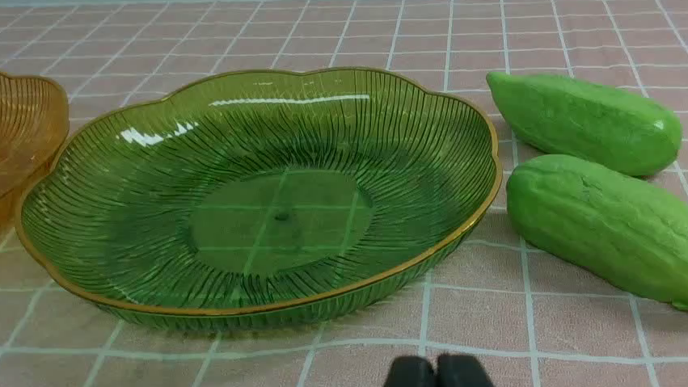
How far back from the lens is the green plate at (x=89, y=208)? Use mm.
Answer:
413 mm
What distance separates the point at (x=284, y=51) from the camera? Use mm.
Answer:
651 mm
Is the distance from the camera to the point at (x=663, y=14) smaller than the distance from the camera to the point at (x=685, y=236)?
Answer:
no
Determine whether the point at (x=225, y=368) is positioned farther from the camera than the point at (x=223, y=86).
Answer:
no
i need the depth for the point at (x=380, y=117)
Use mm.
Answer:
465 mm
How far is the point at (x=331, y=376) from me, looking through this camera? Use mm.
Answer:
310 mm
